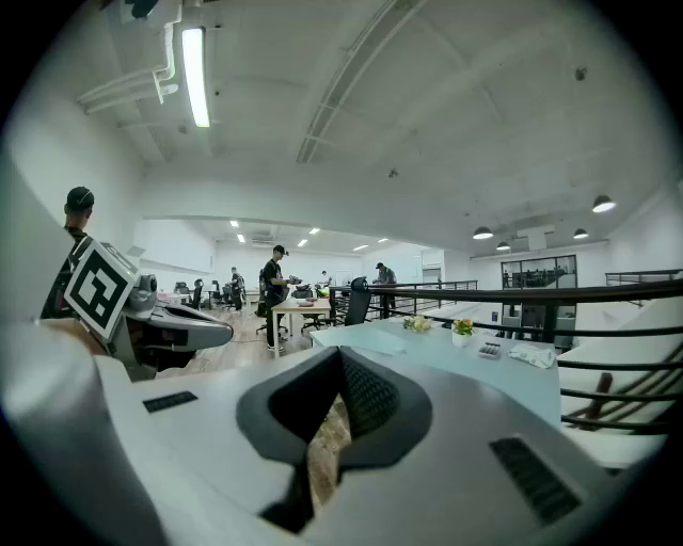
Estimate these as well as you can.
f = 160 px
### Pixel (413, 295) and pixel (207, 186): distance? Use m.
Straight line: 3.471 meters.

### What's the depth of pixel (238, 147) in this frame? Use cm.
It's about 208.7 centimeters away.

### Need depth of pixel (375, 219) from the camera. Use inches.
133.3 inches, roughly.

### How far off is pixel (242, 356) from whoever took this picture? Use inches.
Roughly 80.1 inches from the viewpoint.

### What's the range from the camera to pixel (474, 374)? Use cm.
Approximately 41.9 centimeters.

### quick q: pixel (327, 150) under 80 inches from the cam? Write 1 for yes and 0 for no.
0

